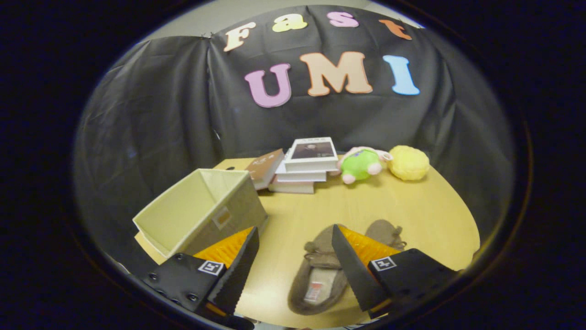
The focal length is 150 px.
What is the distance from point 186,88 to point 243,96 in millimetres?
443

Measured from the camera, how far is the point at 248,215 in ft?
0.990

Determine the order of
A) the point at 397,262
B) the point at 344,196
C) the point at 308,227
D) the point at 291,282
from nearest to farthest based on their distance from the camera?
the point at 397,262, the point at 291,282, the point at 308,227, the point at 344,196

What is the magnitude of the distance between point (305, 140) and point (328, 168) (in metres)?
0.267

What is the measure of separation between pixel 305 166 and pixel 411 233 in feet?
1.232

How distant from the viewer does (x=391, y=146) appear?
73.4cm

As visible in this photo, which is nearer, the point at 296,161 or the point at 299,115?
the point at 296,161

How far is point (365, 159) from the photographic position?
440mm

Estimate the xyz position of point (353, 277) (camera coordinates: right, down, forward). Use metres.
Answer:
(0.040, 0.086, 0.074)

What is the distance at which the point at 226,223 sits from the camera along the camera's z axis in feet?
0.745

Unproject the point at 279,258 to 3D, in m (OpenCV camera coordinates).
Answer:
(-0.037, 0.217, 0.271)

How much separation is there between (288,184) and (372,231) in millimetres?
313

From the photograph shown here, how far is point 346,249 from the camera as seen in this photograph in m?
0.099

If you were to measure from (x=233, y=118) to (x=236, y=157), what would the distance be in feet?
1.091

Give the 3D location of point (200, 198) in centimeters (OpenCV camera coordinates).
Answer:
(-28.5, 9.3, 37.2)

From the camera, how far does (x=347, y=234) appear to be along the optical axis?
0.121m

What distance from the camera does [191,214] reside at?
0.330 metres

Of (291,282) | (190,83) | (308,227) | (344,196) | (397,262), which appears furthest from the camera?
(190,83)

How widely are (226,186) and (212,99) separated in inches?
34.81

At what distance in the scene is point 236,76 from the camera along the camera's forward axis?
752 mm

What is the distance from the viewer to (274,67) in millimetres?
686

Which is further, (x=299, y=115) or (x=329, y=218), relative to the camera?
(x=299, y=115)

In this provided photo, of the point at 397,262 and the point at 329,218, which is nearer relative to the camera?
the point at 397,262
